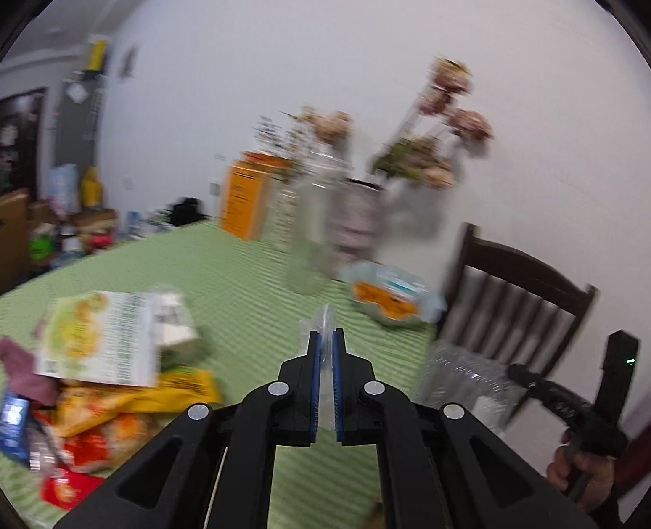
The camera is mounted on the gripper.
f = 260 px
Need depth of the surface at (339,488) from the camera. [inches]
7.9
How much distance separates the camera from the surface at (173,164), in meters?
1.077
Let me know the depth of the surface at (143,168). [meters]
1.245
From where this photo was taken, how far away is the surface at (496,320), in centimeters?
50.5
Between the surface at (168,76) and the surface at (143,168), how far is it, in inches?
23.6
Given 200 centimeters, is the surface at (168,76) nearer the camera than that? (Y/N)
Y
